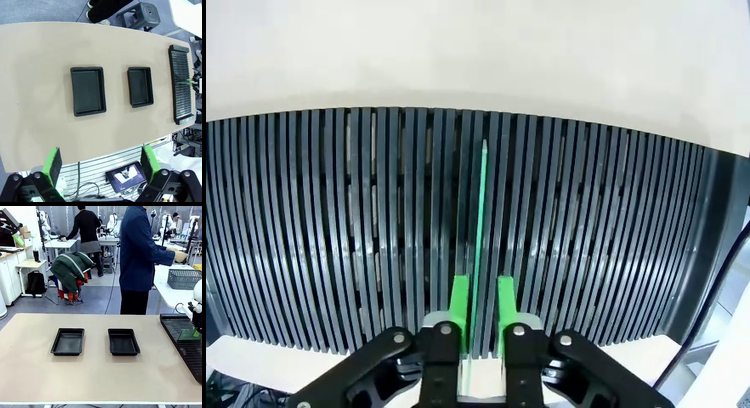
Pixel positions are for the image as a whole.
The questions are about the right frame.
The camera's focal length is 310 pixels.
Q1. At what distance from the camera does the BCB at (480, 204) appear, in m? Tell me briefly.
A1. The distance between the lens and the BCB at (480, 204) is 0.169 m.

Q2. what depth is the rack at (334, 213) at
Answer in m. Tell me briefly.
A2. The distance between the lens and the rack at (334, 213) is 0.170 m.

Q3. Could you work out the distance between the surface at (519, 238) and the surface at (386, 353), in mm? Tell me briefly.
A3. A string stretched from the surface at (519, 238) to the surface at (386, 353) would measure 121 mm.

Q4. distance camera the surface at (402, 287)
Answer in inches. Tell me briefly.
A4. The surface at (402, 287) sits 7.7 in from the camera.

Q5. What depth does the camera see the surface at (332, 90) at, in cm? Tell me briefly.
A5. The distance from the camera to the surface at (332, 90) is 16.9 cm.

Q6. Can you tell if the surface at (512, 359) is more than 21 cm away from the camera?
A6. no

